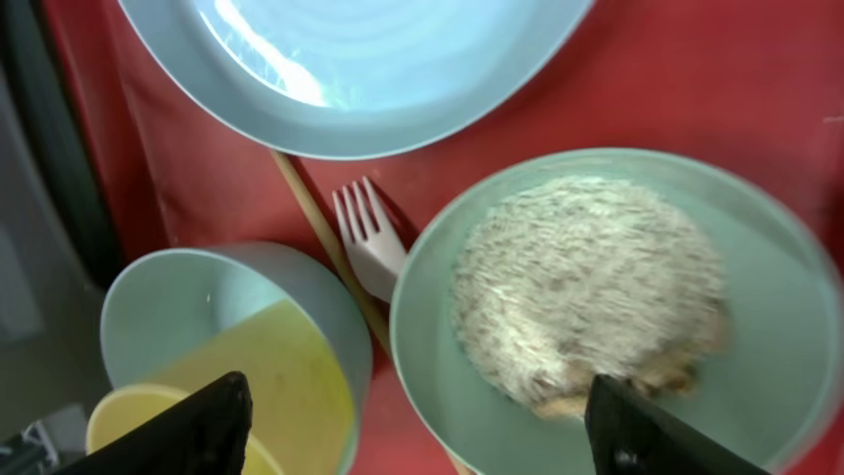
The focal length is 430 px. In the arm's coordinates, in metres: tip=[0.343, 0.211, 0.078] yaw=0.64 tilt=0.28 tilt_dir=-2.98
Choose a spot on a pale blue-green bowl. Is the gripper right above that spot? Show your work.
Pale blue-green bowl: pixel (766, 400)
Spot straight below the gripper: (469, 269)
Error right in the image ≈ 0.094 m
Error up in the image ≈ -0.021 m
Image right, in the arm's axes = (cos(yaw), sin(yaw)) = (cos(0.64), sin(0.64)) = (0.802, 0.597)
Image up, in the arm's axes = (-sin(yaw), cos(yaw)) = (-0.597, 0.802)
Move = error right · image right + error up · image up = 0.094 · (0.802, 0.597) + (-0.021) · (-0.597, 0.802) = (0.088, 0.039) m
Goal = tip + move = (0.343, 0.211) + (0.088, 0.039) = (0.431, 0.250) m
Length of the move = √(0.088² + 0.039²) = 0.096 m
Lined up (within 0.02 m)? 0.096 ≥ 0.02, so no
